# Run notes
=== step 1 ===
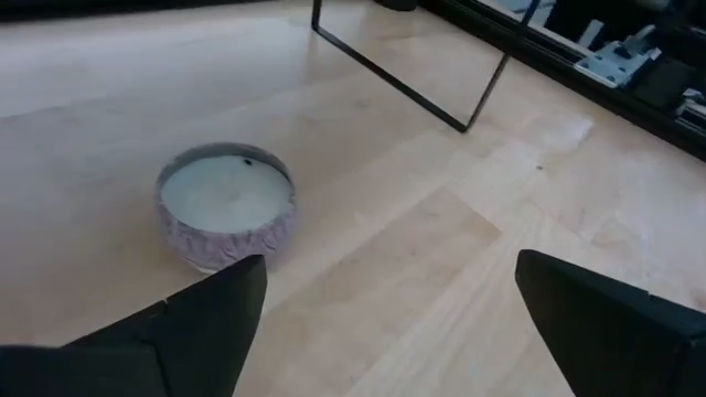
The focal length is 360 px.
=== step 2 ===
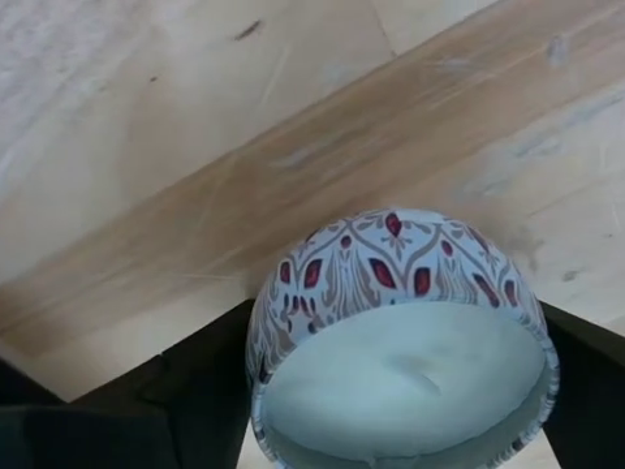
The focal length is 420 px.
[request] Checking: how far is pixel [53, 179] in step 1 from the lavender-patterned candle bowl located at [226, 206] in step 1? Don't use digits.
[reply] one hundred four millimetres
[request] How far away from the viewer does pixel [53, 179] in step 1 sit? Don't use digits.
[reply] one hundred eighty millimetres
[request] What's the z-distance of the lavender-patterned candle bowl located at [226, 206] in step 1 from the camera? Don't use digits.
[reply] one hundred fifty-two millimetres
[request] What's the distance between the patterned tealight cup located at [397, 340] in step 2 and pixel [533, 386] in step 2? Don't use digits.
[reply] thirty-four millimetres
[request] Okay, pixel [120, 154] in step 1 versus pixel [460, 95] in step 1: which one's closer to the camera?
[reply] pixel [120, 154] in step 1
